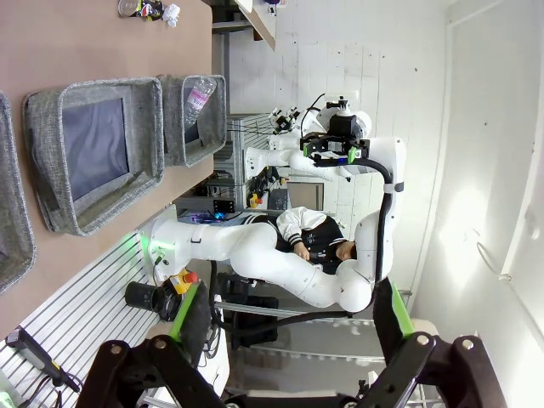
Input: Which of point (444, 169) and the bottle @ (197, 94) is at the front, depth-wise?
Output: the bottle @ (197, 94)
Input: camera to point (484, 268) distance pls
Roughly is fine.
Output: around 2.1 m
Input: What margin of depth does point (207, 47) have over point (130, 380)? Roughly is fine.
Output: around 0.8 m
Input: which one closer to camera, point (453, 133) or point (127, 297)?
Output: point (127, 297)
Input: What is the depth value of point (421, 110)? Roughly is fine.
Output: around 3.0 m
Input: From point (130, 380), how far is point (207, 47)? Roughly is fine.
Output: around 1.0 m
